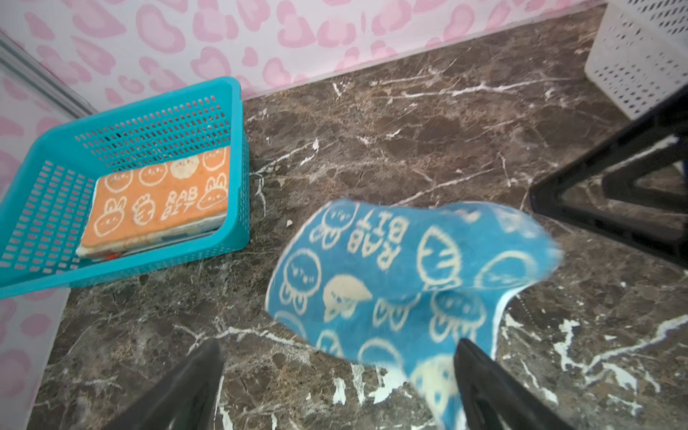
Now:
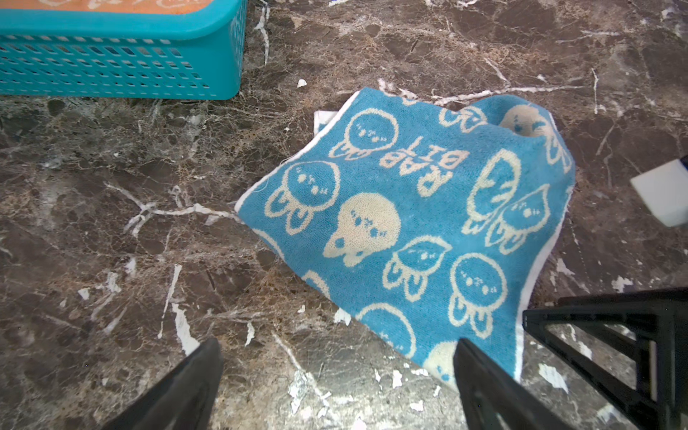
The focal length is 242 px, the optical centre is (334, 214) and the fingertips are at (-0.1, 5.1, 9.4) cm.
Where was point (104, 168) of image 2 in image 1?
[172, 314]
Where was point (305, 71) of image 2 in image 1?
[290, 213]
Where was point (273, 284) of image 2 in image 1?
[286, 379]
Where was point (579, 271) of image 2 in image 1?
[527, 322]
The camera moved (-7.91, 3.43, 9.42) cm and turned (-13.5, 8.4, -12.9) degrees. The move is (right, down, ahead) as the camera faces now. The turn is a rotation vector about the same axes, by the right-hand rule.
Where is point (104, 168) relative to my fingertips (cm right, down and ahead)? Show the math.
Same point in image 1: (172, 314)
Lens distortion: small, but non-square pixels can throw off triangulation
Depth by eye ≈ 22.4 cm
Right of the camera ≈ -21.4 cm
Down from the camera ≈ -4.1 cm
Offset = (right, down, depth) - fingertips = (-21.4, -4.1, 22.4) - (-0.1, 5.1, 9.4) = (-21.3, -9.2, 13.0) cm
Between the fingers? no
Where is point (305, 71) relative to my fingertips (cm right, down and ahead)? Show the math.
Same point in image 1: (290, 213)
Lens distortion: small, but non-square pixels can throw off triangulation
Depth by eye ≈ 25.5 cm
Right of the camera ≈ -3.1 cm
Down from the camera ≈ -14.2 cm
Offset = (right, down, depth) - fingertips = (-3.1, -14.2, 25.5) - (-0.1, 5.1, 9.4) = (-3.0, -19.3, 16.1) cm
Between the fingers? no
